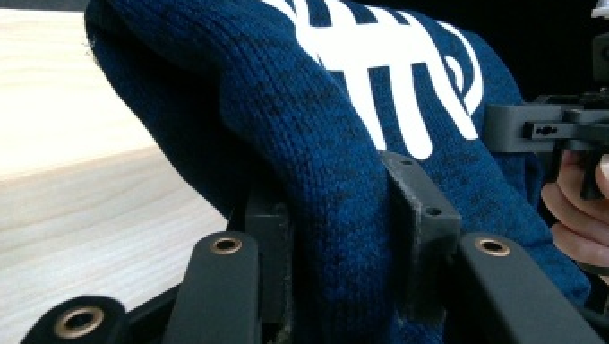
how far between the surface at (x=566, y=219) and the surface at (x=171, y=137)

The distance of the surface at (x=566, y=219) from the surface at (x=171, y=137) is about 26 centimeters.

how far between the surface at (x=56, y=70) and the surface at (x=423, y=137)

The distance of the surface at (x=56, y=70) from the surface at (x=423, y=137) is about 35 centimeters.

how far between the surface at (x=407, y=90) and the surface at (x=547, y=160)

The distance of the surface at (x=407, y=90) from the surface at (x=547, y=160) is about 14 centimeters.

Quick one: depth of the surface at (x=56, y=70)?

The picture puts the surface at (x=56, y=70) at a depth of 35 centimeters.

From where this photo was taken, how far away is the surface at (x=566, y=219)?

The surface at (x=566, y=219) appears at a camera distance of 25 centimeters.

